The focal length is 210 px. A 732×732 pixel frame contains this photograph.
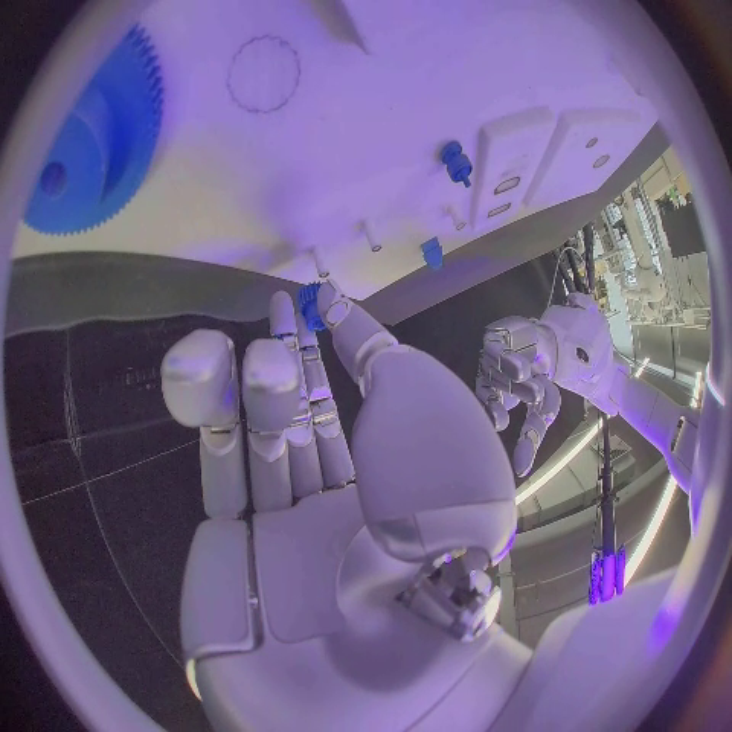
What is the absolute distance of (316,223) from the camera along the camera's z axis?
0.122 meters

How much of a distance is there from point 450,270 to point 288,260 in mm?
291

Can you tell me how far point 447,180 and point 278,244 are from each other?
0.125m

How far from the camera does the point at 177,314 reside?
13.6 cm

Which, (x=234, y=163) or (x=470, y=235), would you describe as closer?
(x=234, y=163)

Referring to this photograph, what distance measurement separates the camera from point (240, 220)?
0.297 ft

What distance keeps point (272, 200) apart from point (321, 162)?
3.0cm

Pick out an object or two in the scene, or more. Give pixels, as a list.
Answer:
- blue gear (92, 138)

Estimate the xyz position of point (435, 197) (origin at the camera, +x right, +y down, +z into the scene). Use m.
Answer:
(0.059, -0.104, 0.132)

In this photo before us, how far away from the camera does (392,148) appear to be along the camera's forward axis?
0.271ft

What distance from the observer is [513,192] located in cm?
12.8

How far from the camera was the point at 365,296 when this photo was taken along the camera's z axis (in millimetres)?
311

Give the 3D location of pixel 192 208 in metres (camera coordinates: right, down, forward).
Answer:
(-0.078, -0.060, 0.067)

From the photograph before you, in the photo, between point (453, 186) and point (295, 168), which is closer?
point (295, 168)

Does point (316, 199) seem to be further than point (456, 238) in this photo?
No

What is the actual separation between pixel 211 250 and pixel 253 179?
5.1cm

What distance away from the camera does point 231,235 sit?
3.81 inches

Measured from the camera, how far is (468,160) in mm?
84
